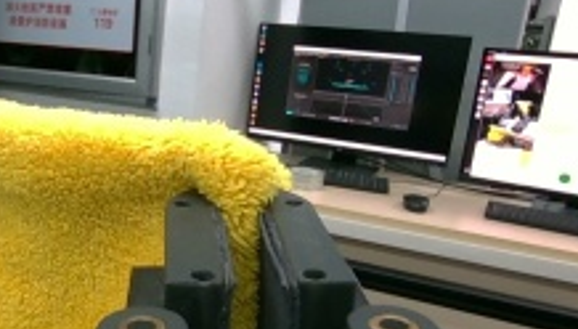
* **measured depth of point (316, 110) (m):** 1.80
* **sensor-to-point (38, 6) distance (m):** 1.50
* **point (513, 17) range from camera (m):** 1.82
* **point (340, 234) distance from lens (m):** 1.36
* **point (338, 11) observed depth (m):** 1.98
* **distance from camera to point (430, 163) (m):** 1.72
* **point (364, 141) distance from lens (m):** 1.77
